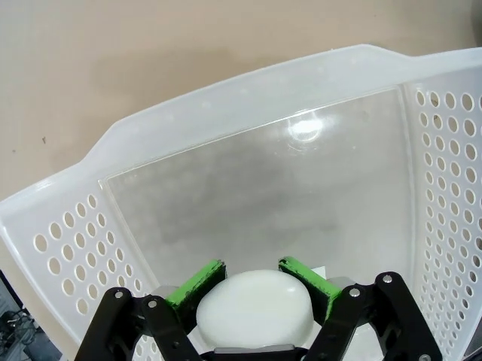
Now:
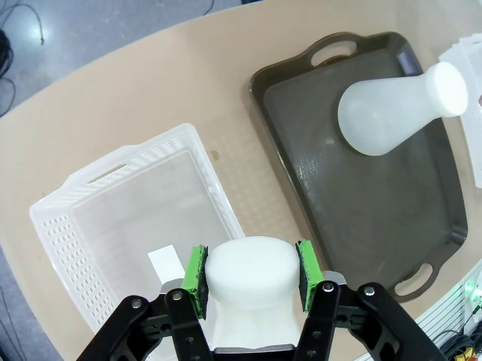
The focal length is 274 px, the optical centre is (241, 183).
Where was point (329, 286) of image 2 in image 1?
on the gripper
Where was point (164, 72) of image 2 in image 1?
out of view
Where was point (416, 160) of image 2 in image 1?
out of view
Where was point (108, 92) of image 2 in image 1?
out of view
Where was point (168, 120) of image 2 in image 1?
[367, 13]
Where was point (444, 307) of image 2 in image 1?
out of view
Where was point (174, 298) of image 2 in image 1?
on the gripper
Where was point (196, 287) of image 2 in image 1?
on the gripper
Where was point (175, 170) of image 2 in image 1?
[370, 123]
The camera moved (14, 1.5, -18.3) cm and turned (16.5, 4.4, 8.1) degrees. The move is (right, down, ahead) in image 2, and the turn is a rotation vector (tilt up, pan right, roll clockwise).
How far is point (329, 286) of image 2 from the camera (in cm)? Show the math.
Same point in image 1: it moves with the camera, so can't triangulate
Estimated depth: about 10.4 cm
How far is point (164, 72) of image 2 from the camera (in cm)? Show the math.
Same point in image 1: out of view, so can't triangulate
Estimated depth: about 32.8 cm
